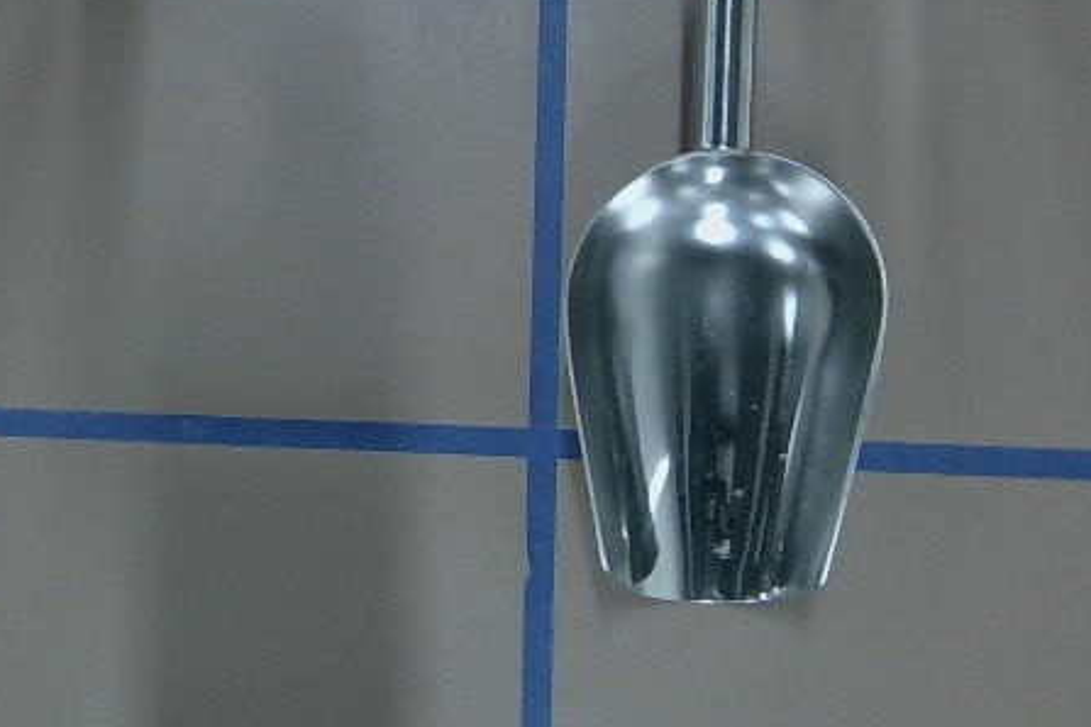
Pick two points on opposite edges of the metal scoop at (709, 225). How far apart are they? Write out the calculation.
Actual span ≈ 8.4 cm
Edges: (609, 205), (880, 259)
Span in pixels = √((880 - 609)² + (259 - 205)²) = 276 px
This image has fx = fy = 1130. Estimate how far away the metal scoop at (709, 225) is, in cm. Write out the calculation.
Distance = focal length × actual span / span in pixels = 1130 × 8.4 / 276 = 34.4 cm
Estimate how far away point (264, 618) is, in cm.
38.6
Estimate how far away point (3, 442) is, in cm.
40.1
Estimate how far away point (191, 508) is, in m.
0.393
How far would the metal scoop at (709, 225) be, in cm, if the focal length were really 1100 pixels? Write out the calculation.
Distance = focal length × actual span / span in pixels = 1100 × 8.4 / 276 = 33.5 cm
